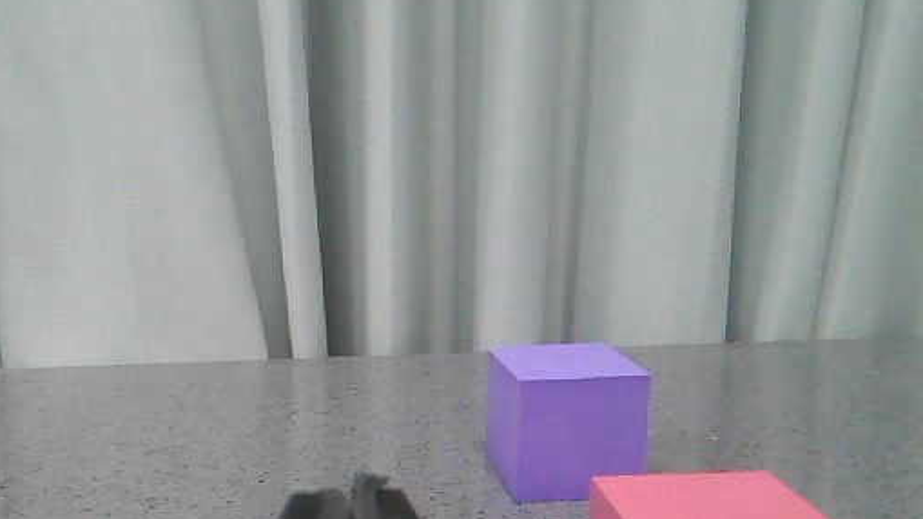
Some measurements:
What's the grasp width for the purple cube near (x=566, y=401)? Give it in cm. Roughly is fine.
roughly 8 cm
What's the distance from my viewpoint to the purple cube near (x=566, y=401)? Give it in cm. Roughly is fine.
roughly 40 cm
